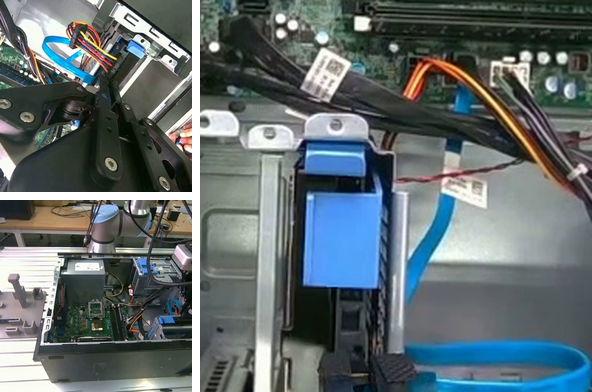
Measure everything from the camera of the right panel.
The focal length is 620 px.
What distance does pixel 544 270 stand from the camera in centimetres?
34.6

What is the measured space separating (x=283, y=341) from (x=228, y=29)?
14.6cm

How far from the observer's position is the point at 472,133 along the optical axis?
262 mm

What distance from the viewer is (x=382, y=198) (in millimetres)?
181

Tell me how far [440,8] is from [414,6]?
13mm

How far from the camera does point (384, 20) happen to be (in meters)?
0.286

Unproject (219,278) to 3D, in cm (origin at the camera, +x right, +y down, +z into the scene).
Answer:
(-9.3, 4.4, 32.0)

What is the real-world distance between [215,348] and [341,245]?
181mm

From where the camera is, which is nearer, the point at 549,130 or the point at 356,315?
the point at 356,315

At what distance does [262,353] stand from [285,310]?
0.045 ft

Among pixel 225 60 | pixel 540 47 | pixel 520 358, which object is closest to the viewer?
pixel 520 358

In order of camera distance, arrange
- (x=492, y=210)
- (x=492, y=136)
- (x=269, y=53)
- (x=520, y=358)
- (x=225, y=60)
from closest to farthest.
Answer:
(x=520, y=358) < (x=269, y=53) < (x=492, y=136) < (x=225, y=60) < (x=492, y=210)

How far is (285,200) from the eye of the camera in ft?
0.578

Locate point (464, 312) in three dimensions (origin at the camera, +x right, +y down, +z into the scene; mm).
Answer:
(36, 62, 344)

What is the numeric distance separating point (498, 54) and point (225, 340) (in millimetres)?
203

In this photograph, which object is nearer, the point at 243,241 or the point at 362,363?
the point at 362,363

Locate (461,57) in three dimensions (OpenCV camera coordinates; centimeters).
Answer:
(3.0, -6.4, 28.4)

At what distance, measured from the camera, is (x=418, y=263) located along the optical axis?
266 millimetres

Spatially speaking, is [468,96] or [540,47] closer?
[468,96]

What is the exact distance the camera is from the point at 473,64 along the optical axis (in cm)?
28.1

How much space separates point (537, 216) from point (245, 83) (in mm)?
177

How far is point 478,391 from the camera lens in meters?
0.169

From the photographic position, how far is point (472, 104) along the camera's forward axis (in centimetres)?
27.7
